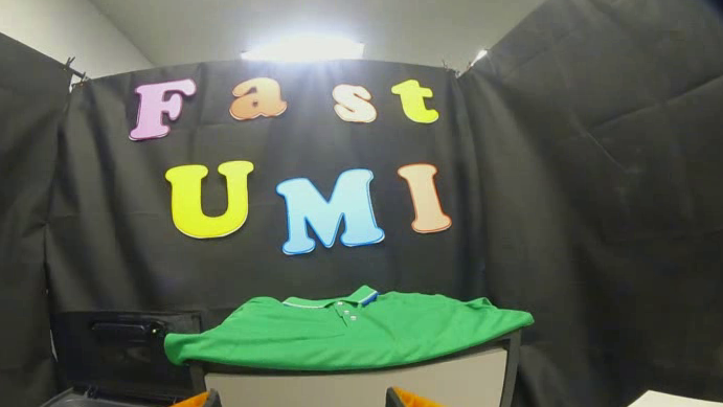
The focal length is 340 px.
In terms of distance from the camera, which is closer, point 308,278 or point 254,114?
point 308,278

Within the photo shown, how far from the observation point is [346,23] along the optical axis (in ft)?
7.100

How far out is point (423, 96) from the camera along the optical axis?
1388 mm

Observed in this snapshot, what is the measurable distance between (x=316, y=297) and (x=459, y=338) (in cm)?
80.5

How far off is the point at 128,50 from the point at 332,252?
219.3 cm

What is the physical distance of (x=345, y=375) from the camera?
12.14 inches

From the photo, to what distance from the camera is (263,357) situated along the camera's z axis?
29.0 cm

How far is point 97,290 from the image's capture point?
821 mm

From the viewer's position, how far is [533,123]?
103.3cm

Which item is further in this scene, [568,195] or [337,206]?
[337,206]

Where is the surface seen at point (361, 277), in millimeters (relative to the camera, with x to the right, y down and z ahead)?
(3, 284, 1110)

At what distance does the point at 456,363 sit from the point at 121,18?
2.826 meters

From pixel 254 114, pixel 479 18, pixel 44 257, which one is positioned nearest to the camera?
pixel 44 257

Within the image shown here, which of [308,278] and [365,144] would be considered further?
[365,144]

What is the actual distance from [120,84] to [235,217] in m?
0.899

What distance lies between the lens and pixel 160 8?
5.420 feet

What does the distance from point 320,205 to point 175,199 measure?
51.9cm

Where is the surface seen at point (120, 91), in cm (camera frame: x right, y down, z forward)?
(-98.4, -59.7, 109.0)

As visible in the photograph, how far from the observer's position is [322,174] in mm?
1200

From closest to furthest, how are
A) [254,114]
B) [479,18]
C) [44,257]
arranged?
[44,257] < [254,114] < [479,18]

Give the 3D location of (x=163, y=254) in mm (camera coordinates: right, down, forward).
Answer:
(-656, 184, 975)

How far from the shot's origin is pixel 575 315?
81.1cm

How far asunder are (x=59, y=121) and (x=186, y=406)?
147.2 cm
